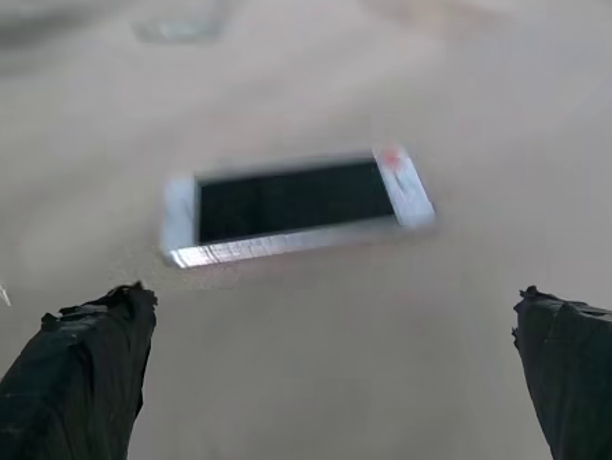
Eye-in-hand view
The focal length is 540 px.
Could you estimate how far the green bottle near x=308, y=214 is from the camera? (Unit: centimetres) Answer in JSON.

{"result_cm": null}

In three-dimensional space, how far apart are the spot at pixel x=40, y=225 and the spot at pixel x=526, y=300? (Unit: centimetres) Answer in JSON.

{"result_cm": 22.9}

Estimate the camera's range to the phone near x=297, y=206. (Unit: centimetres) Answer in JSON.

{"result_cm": 24.9}

